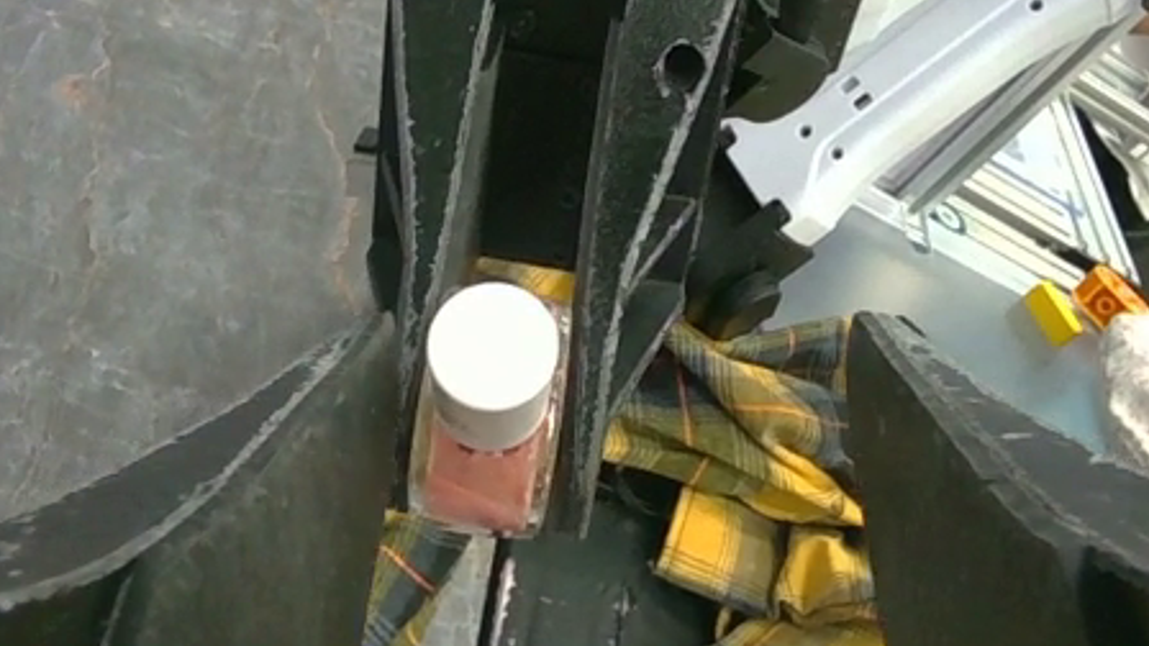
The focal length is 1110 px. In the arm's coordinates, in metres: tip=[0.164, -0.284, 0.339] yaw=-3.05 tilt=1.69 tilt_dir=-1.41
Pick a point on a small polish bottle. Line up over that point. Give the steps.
Small polish bottle: pixel (496, 339)
Where the gripper would land: (545, 426)
Offset right in the picture ≈ -0.019 m
Offset up in the picture ≈ -0.012 m, after correcting for the viewing angle (in raw pixels, the point is above the landing spot)
Picture right, in the arm's axes = (cos(yaw), sin(yaw)) = (cos(-3.05), sin(-3.05)) = (-0.996, -0.091)
Picture up, in the arm's axes = (-sin(yaw), cos(yaw)) = (0.091, -0.996)
Move = offset right * picture right + offset up * picture up = -0.019 * (-0.996, -0.091) + (-0.012) * (0.091, -0.996) = (0.018, 0.014) m
Target = tip + move = (0.164, -0.284) + (0.018, 0.014) = (0.182, -0.270) m
Distance to move = sqrt(0.018^2 + 0.014^2) = 0.023 m
Lined up already (within 0.02 m)? 0.023 >= 0.02, so no
